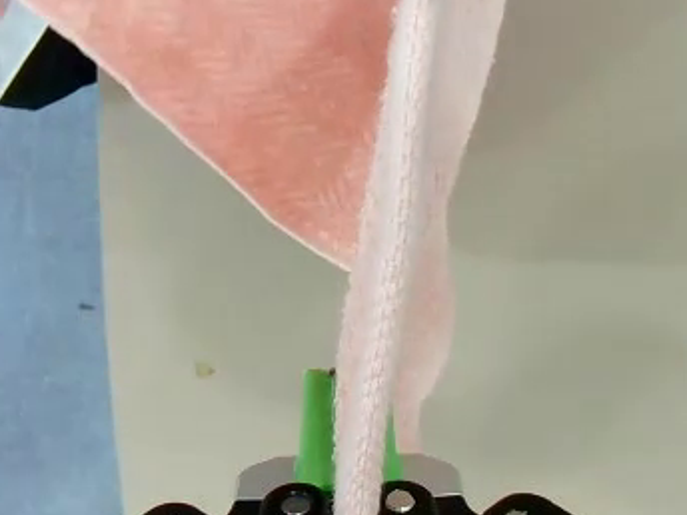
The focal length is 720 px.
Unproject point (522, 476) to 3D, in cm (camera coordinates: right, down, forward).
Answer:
(14.6, 18.1, 56.7)

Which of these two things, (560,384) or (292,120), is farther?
(560,384)

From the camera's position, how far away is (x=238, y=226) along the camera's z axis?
1.904 feet

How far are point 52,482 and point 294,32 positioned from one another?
1929mm

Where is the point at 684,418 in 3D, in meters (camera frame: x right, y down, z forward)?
(0.265, 0.128, 0.515)

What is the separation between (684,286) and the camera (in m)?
0.491

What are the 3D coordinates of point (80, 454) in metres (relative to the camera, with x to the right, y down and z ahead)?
(-0.742, 0.563, 1.915)

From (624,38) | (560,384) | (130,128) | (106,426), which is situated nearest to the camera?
(624,38)

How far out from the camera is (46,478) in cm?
199.3

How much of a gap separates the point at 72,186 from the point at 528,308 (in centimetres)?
141.8

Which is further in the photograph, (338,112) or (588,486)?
(588,486)

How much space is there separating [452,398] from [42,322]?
154.4 centimetres

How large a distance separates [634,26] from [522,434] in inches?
12.70

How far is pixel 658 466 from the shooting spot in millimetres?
532

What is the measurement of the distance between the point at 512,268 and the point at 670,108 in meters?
0.164

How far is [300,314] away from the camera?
584mm

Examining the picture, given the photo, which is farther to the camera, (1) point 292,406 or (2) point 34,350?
(2) point 34,350

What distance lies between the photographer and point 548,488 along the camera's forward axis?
22.19 inches

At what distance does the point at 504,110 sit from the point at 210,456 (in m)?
0.404

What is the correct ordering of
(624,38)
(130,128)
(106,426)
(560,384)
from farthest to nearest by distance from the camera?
(106,426), (130,128), (560,384), (624,38)

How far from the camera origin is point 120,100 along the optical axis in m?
0.581

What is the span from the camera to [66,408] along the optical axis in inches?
74.17

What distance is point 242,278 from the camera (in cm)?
59.1
